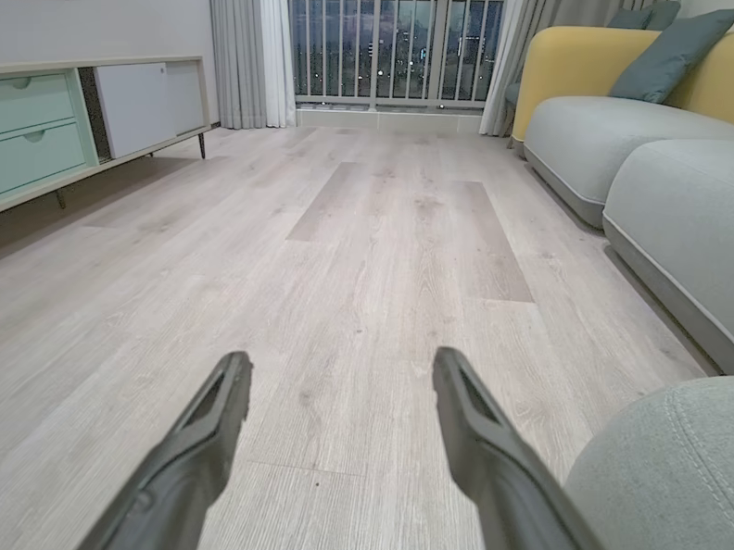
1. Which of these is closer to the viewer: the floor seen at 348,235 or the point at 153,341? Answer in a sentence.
Out of the floor seen at 348,235 and the point at 153,341, closest to the camera is the point at 153,341.
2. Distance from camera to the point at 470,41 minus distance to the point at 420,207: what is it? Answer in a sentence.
Relative to the camera, the point at 470,41 is deeper than the point at 420,207 by 177 cm.
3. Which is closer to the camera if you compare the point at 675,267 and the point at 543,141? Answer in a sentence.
Of the point at 543,141 and the point at 675,267, the one nearer the lens is the point at 675,267.
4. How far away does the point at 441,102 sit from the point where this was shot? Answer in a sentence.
The image puts the point at 441,102 at a depth of 389 cm.
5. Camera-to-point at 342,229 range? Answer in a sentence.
The camera's distance to the point at 342,229 comes out to 168 cm.
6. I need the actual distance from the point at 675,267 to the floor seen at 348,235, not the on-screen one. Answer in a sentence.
As the crow flies, the point at 675,267 to the floor seen at 348,235 is 94 cm.
